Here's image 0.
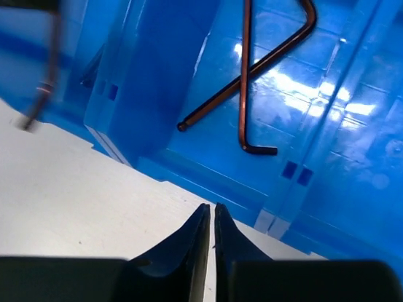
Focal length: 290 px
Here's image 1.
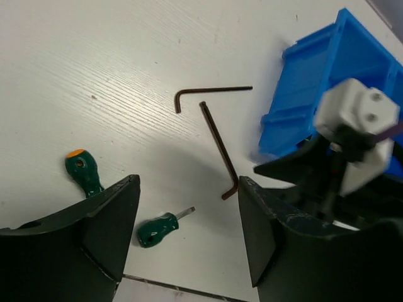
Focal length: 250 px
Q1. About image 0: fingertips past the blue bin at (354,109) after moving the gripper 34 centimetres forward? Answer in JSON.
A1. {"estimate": true}

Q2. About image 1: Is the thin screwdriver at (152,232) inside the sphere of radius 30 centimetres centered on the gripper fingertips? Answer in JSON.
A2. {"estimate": true}

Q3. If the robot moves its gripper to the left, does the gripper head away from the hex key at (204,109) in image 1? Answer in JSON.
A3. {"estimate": true}

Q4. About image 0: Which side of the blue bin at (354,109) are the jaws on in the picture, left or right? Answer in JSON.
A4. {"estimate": "left"}

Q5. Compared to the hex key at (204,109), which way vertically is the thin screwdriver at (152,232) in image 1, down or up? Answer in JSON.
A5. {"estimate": "down"}

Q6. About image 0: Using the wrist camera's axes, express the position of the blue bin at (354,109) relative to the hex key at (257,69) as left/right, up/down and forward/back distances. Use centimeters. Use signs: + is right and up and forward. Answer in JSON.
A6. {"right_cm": 9.0, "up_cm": -4.1, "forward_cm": -0.9}

